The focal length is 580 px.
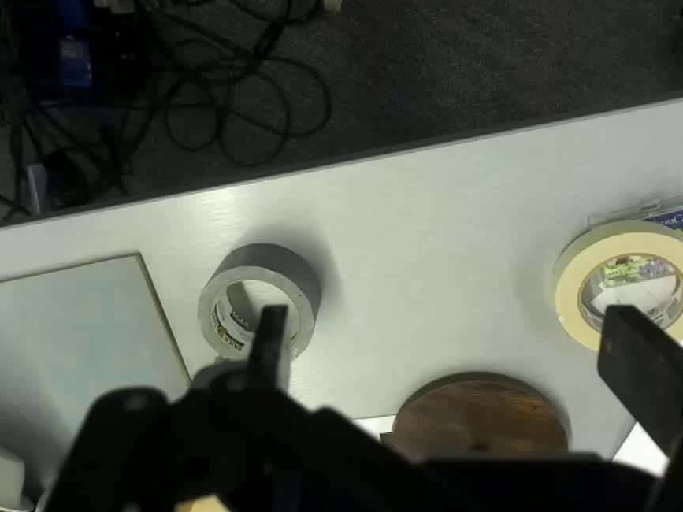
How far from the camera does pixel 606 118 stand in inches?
17.58

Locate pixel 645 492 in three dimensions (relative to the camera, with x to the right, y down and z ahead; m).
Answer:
(0.045, 0.035, 0.087)

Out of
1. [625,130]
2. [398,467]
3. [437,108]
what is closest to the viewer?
[398,467]

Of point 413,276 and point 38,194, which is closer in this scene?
point 413,276

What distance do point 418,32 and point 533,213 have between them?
75.3 centimetres

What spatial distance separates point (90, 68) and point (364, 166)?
0.78 m

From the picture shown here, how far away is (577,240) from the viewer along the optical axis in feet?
1.58

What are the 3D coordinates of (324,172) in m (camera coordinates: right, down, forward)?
(-0.015, -0.070, 0.482)

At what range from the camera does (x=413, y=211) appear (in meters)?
0.49

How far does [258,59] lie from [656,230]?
0.91 meters

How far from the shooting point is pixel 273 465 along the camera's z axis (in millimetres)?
95

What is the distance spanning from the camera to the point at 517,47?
3.652 ft

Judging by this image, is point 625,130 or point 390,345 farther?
point 390,345

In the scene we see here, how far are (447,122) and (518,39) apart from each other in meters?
0.20

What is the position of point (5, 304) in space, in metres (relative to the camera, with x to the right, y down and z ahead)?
(-0.330, 0.048, 0.563)

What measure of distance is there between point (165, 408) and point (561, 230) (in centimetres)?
43.8

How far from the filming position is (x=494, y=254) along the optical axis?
1.640 ft

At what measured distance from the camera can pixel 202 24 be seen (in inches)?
45.49

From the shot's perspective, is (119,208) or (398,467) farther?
(119,208)

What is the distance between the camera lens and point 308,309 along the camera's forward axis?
1.593ft

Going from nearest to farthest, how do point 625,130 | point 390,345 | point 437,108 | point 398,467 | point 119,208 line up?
point 398,467 < point 625,130 < point 119,208 < point 390,345 < point 437,108

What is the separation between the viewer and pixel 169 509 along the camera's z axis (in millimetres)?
112

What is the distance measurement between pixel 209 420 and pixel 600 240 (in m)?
0.42
